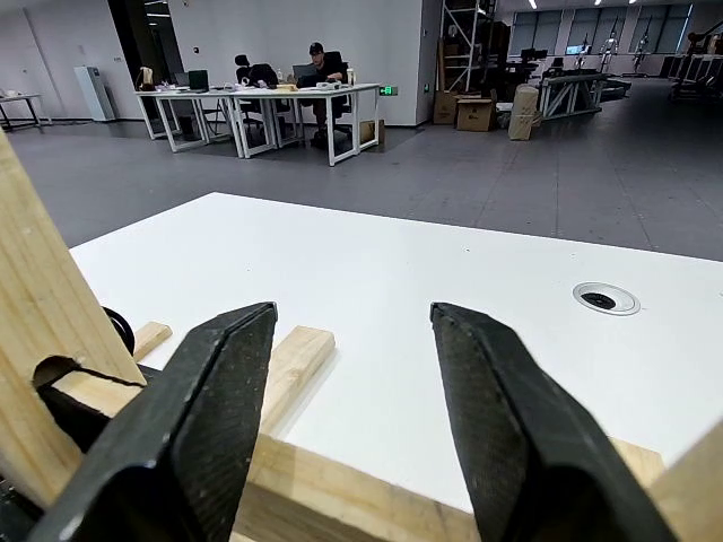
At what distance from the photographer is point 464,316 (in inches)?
3.05

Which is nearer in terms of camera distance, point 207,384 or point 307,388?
point 207,384

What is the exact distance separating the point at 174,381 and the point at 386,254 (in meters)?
0.368

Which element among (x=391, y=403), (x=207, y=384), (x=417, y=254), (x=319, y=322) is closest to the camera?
(x=207, y=384)

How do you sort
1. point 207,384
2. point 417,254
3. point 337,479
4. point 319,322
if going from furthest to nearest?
1. point 417,254
2. point 319,322
3. point 337,479
4. point 207,384

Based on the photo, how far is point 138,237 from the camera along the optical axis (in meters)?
0.493

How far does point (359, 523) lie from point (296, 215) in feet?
1.626

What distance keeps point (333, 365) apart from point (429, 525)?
0.599ft

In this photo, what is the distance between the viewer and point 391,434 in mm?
204

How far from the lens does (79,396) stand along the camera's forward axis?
0.297 feet

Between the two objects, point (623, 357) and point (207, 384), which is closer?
point (207, 384)

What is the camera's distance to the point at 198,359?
0.208 ft

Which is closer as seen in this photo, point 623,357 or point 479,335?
point 479,335

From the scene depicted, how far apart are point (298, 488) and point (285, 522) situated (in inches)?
0.61

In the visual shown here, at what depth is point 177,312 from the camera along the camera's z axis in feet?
1.121

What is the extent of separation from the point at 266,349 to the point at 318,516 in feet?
0.134

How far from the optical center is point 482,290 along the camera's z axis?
344mm

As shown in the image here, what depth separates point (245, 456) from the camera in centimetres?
7.1

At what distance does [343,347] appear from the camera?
27.6 cm

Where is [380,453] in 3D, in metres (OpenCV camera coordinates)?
(0.013, 0.090, 0.194)

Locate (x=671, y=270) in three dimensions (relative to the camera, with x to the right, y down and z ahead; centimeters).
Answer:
(32.3, -2.3, 35.2)

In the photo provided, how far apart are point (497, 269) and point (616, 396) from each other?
17.1 cm

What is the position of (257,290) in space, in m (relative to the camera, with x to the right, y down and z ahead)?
(-0.106, -0.003, 0.366)
